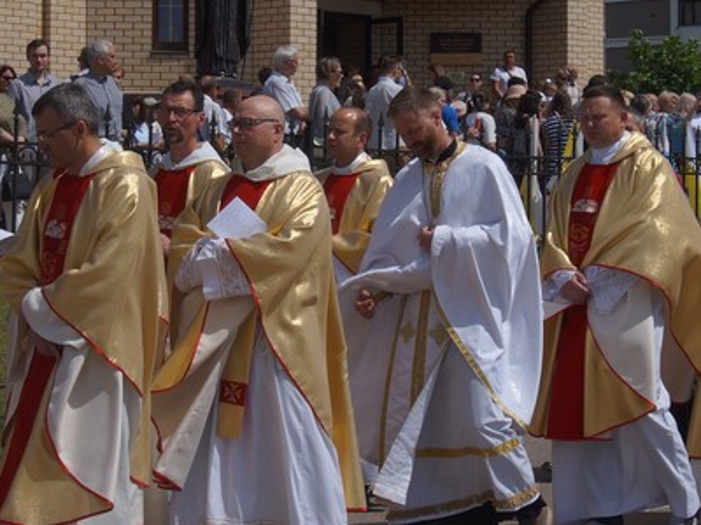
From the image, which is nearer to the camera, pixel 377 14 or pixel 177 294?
pixel 177 294

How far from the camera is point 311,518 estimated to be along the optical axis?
771cm

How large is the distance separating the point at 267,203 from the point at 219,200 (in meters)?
0.34

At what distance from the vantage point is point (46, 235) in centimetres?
741

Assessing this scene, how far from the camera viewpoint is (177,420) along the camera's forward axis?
774 cm

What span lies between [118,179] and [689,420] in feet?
12.2

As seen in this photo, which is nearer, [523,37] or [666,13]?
[523,37]

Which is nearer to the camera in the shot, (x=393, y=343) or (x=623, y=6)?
(x=393, y=343)

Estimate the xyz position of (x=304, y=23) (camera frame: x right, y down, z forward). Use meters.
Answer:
(-0.55, -2.83, 22.27)

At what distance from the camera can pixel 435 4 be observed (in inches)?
986

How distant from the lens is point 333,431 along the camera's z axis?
805 centimetres

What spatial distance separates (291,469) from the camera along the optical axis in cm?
770

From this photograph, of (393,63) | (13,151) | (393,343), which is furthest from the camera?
(393,63)

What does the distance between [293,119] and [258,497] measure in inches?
339

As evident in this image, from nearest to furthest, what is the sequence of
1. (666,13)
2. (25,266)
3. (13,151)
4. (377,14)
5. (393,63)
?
(25,266)
(13,151)
(393,63)
(377,14)
(666,13)

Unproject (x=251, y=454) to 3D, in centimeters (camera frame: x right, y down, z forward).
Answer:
(-40, 78, 778)

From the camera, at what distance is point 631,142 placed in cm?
922

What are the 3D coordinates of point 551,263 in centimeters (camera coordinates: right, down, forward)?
(97, 0, 916)

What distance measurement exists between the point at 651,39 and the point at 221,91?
5607cm

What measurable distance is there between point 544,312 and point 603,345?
32 cm

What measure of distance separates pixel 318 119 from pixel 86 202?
10953 mm

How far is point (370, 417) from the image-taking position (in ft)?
29.6

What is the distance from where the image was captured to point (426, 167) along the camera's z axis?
8.78 m
